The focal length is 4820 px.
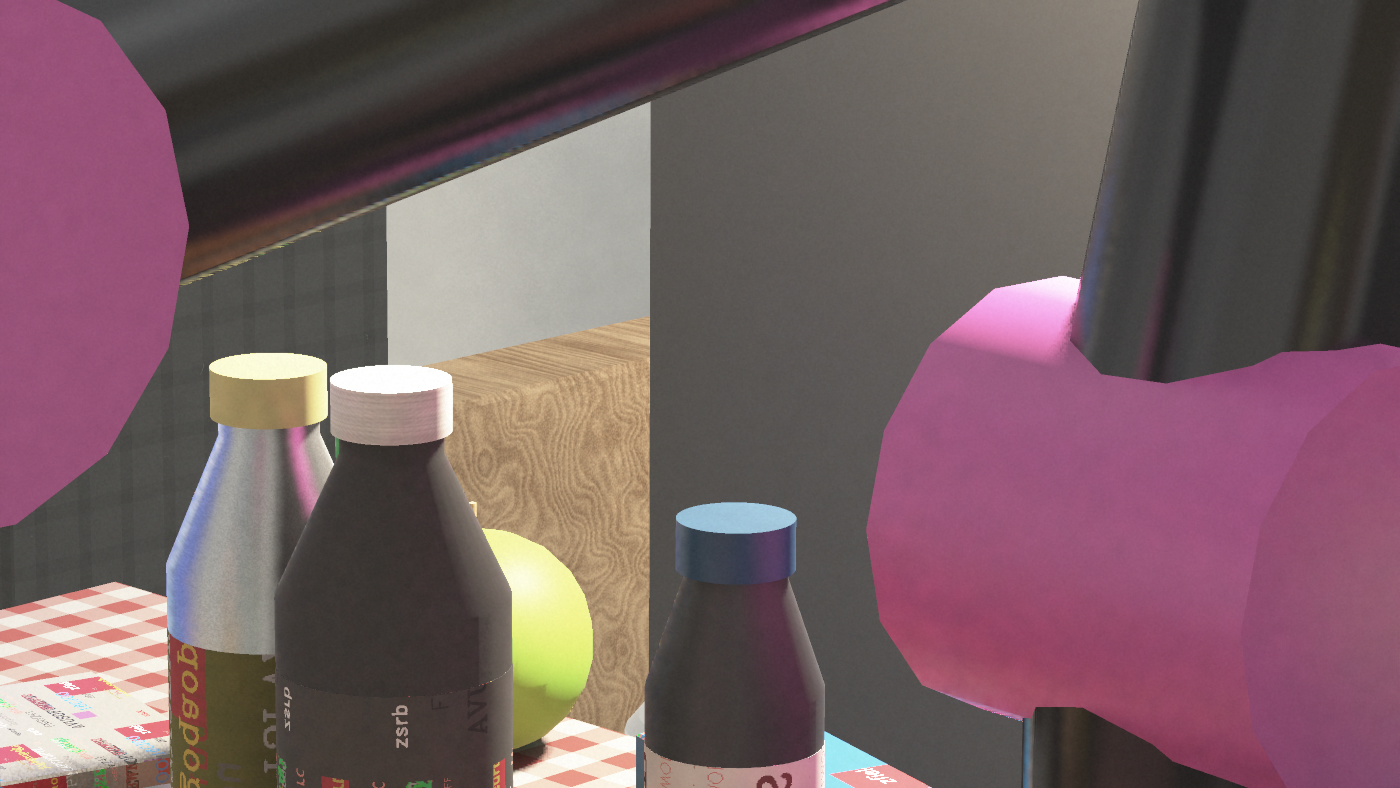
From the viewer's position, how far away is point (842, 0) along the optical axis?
1.022 m

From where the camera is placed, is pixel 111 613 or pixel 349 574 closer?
pixel 349 574

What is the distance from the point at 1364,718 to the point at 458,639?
22.5 cm

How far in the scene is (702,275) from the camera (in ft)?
6.023

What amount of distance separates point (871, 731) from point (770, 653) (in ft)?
2.070

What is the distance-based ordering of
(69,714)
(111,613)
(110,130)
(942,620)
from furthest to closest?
1. (111,613)
2. (69,714)
3. (942,620)
4. (110,130)

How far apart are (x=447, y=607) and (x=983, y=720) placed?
0.629m

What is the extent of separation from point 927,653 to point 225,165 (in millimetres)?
270

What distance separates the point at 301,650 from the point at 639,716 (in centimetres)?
105.2

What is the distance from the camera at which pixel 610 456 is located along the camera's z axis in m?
2.628

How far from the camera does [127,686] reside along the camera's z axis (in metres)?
1.548

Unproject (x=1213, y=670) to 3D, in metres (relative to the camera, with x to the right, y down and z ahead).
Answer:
(0.113, 0.061, 1.063)

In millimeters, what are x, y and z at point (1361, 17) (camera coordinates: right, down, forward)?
(149, -85, 1084)

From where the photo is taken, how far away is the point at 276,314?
11.902 feet

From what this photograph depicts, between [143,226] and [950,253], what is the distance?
2.777ft

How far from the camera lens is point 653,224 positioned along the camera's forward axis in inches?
72.82

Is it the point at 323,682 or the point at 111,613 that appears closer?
the point at 323,682

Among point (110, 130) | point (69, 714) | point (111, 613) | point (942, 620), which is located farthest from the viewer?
point (111, 613)

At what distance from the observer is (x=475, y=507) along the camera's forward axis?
146.9 centimetres

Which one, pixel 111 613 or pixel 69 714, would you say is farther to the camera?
pixel 111 613

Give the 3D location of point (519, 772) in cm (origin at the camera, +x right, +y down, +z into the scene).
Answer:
(-5.5, 11.5, 146.4)

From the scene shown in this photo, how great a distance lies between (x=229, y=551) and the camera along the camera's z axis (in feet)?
4.008

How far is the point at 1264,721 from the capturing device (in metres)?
1.063
